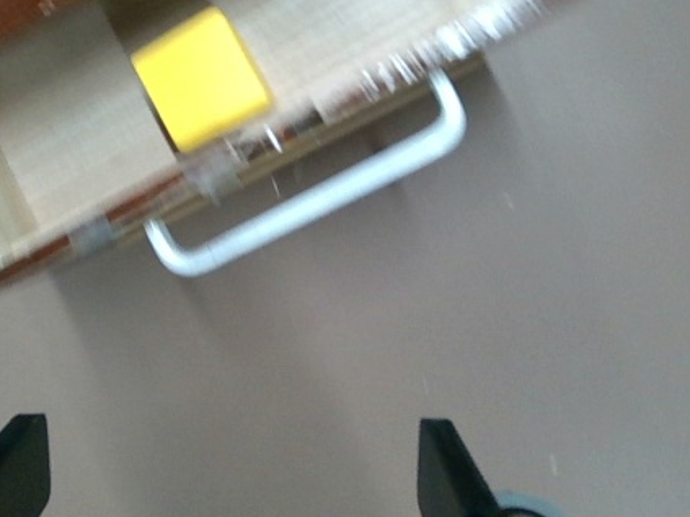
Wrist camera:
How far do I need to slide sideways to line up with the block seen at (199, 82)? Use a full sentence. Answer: The off-center distance of the block seen at (199, 82) from the gripper centerline is 1.0 in to the left.
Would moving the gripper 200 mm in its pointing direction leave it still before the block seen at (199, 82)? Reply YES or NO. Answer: NO
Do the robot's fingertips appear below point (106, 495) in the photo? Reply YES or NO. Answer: NO.
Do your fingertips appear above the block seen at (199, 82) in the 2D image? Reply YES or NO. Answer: NO.
